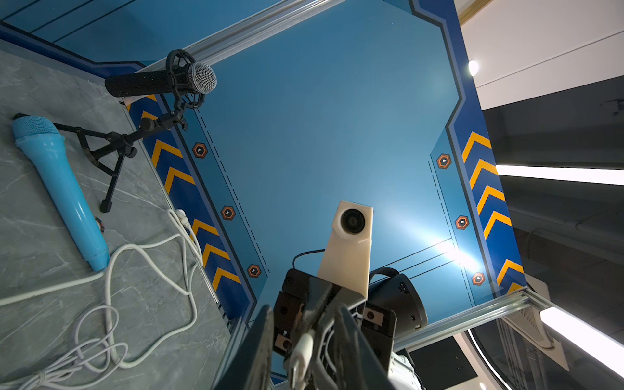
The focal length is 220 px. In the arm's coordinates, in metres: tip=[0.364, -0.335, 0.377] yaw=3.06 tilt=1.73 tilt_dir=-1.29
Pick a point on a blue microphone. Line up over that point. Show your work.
Blue microphone: pixel (55, 176)
Spot straight below the gripper: left of the picture
Gap right in the picture ~ -0.201 m, ignoring height (the point only appears right of the landing spot because of the viewpoint)
Gap up in the picture ~ 0.238 m
Picture right, in the arm's axes = (cos(yaw), sin(yaw)) = (cos(3.06), sin(3.06)) = (-0.997, 0.082)
Picture up, in the arm's axes = (-sin(yaw), cos(yaw)) = (-0.082, -0.997)
Move = gap right * picture right + gap up * picture up = -0.201 * (-0.997, 0.082) + 0.238 * (-0.082, -0.997) = (0.181, -0.254) m
New position = tip + move = (0.364, -0.335) + (0.181, -0.254) = (0.545, -0.589) m
Distance to move = sqrt(0.181**2 + (-0.254)**2) = 0.312 m
Lined up already (within 0.02 m)? 0.312 >= 0.02, so no
